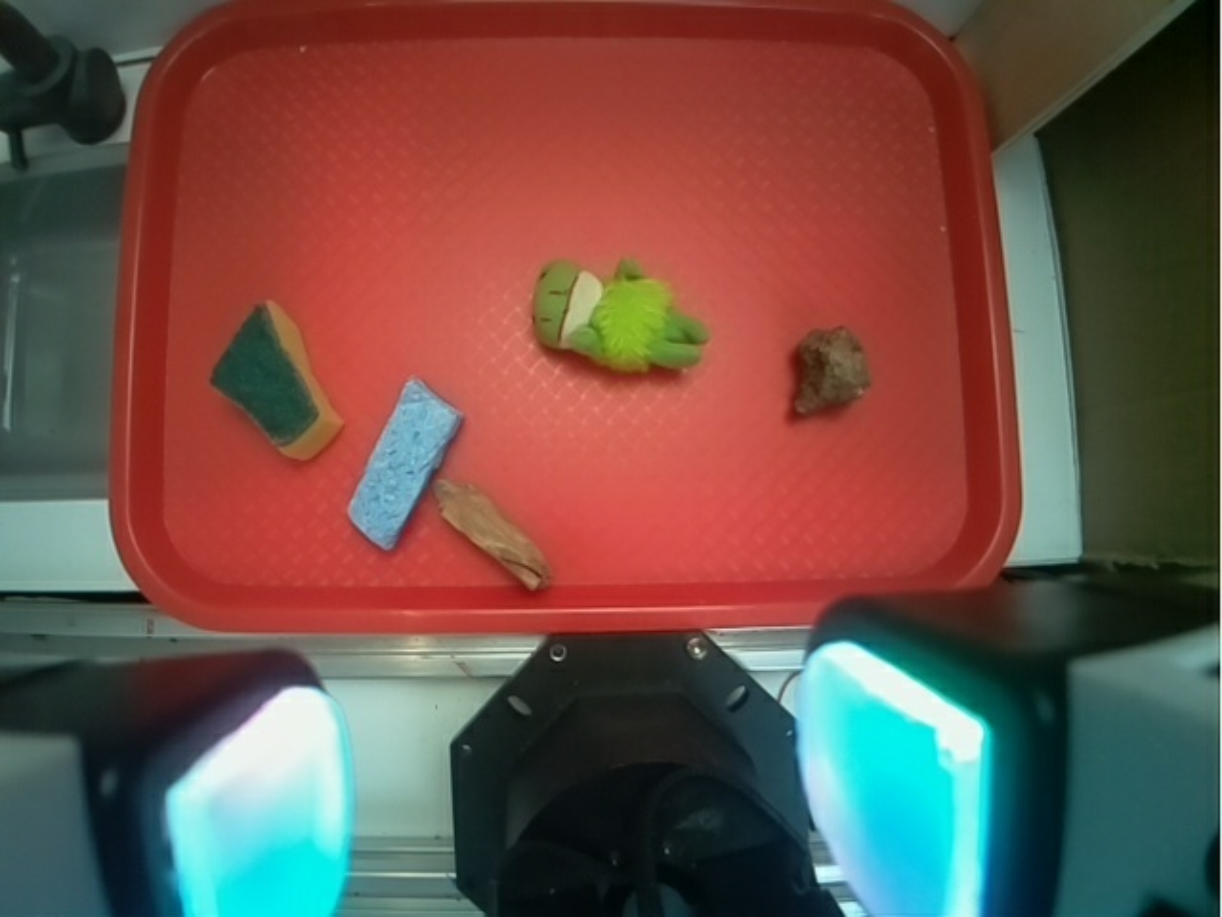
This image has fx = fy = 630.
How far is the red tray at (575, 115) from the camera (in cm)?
28.9
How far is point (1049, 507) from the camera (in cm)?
29.4
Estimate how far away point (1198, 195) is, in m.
0.220
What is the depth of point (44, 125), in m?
0.278
